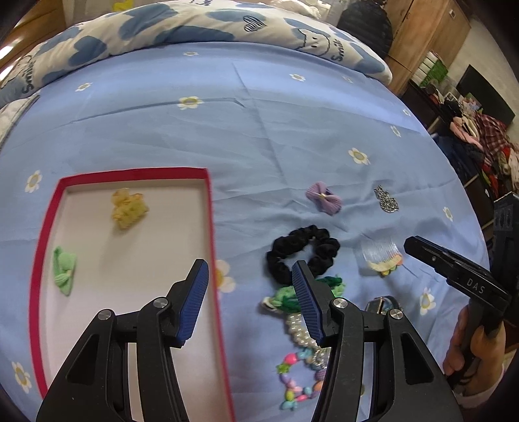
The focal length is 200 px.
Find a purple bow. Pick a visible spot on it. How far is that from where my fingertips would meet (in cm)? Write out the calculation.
Where the fingertips would meet: at (249, 266), depth ≈ 13.1 cm
Purple bow: at (327, 203), depth ≈ 24.4 cm
Ahead = object depth - fingertip depth = 24.4 - 13.1 = 11.3 cm
Right of the fingertips ≈ 9.9 cm
Down from the fingertips ≈ -4.9 cm
Straight-line distance = sqrt(ahead^2 + right^2 + down^2) = sqrt(11.3^2 + 9.9^2 + (-4.9)^2) = 15.8 cm
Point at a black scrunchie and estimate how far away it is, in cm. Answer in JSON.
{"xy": [327, 246], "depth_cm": 19.9}
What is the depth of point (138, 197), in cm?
18.6
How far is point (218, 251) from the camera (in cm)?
20.0
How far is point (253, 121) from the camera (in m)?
0.31
